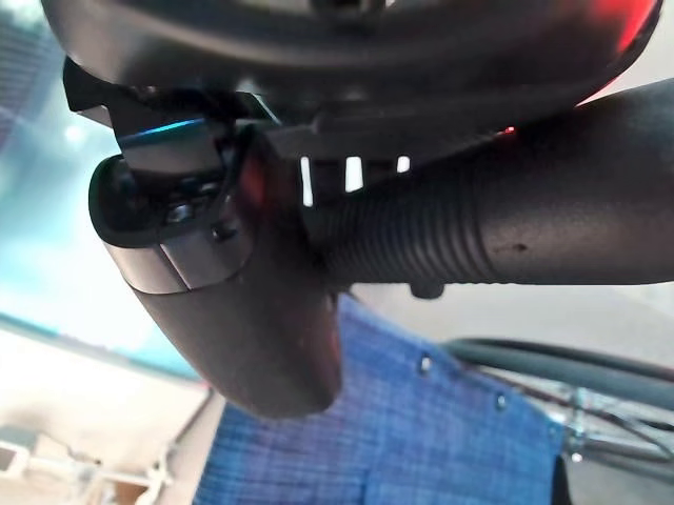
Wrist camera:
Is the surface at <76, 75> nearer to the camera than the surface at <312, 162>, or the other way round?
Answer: The surface at <76, 75>.
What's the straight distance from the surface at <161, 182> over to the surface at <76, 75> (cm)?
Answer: 2.3cm.
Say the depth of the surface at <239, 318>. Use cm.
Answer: 7.1cm.
